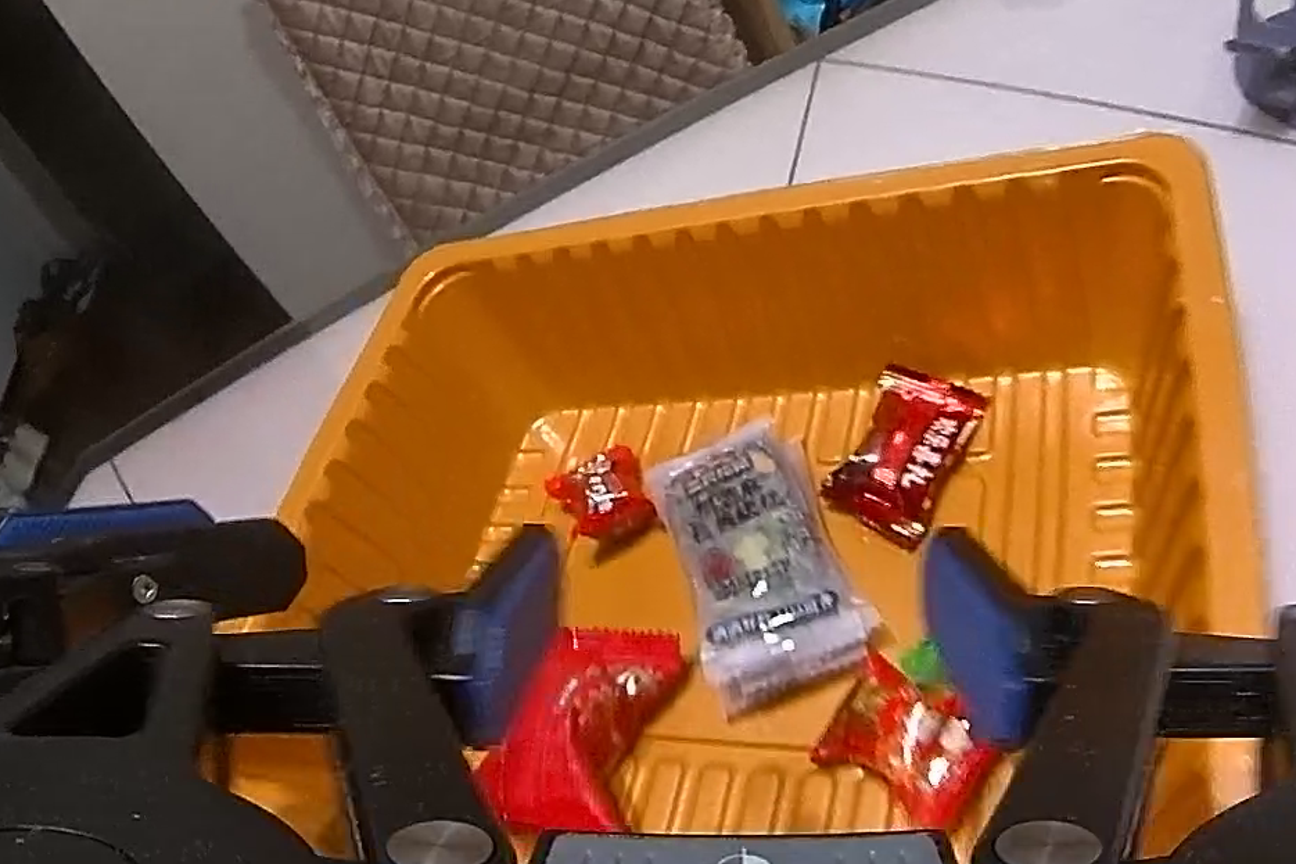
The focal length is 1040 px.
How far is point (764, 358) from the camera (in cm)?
34.2
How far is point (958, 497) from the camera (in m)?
0.292
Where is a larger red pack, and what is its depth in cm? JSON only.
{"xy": [578, 728], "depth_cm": 25.2}
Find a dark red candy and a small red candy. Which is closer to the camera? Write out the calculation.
Dark red candy: pixel (903, 451), depth ≈ 29.5 cm
Small red candy: pixel (602, 488), depth ≈ 32.7 cm
Comparison: 29.5 < 32.7
Closer to the camera: dark red candy
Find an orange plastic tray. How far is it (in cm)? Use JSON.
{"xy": [785, 229], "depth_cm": 31.2}
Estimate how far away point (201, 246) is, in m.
2.443
